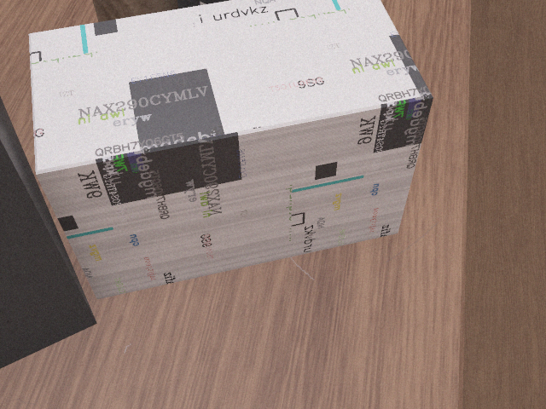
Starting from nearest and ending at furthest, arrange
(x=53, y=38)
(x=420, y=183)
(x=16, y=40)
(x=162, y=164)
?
(x=162, y=164), (x=53, y=38), (x=420, y=183), (x=16, y=40)

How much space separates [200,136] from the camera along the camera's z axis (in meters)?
0.20

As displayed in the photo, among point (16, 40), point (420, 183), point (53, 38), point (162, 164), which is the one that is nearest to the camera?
point (162, 164)

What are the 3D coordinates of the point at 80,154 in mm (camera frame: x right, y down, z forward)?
(-57, -15, 197)

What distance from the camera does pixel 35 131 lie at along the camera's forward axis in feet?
0.67

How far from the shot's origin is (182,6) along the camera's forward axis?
0.28 meters

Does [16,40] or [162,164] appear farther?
[16,40]

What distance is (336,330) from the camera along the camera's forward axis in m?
0.25

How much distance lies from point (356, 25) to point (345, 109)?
4.0 centimetres

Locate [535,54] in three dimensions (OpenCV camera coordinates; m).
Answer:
(0.586, -0.334, 1.476)

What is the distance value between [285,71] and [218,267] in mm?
86

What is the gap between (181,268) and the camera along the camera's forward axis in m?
0.26

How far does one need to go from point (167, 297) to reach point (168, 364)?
28 mm

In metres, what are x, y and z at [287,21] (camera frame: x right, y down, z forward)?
(0.005, -0.064, 0.231)

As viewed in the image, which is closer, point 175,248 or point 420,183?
point 175,248

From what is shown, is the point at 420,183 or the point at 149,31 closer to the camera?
the point at 149,31

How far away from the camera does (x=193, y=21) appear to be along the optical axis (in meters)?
0.23

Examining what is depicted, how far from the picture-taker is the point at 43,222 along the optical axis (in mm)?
197

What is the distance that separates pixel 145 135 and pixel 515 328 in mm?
1021

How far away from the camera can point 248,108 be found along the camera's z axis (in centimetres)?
20.7

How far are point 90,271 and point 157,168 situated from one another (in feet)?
0.20

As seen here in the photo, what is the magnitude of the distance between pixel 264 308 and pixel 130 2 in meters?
0.15

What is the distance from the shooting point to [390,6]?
14.25 inches
